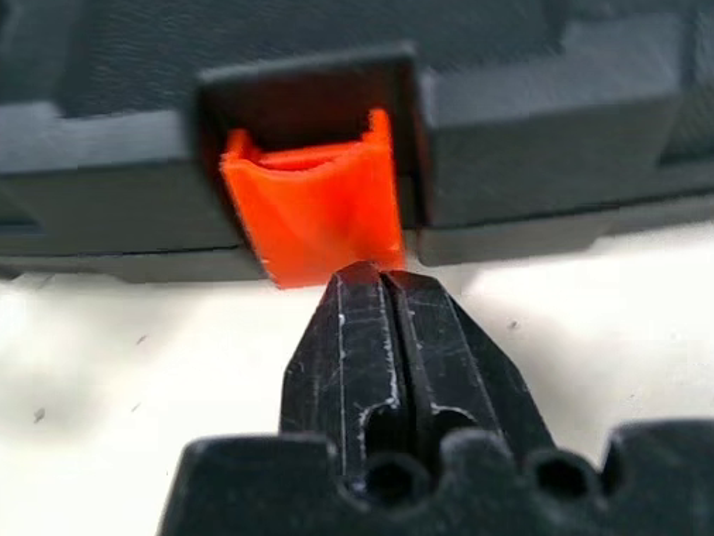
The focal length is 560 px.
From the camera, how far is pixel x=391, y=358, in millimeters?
71 millimeters.
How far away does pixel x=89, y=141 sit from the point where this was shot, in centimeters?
8.3 centimeters.
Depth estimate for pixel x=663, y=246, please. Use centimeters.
12.5 centimeters.
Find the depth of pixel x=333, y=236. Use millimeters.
103 millimeters.
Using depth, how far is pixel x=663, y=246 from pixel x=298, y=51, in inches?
3.7 inches.
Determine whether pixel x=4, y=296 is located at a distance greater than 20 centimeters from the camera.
No.
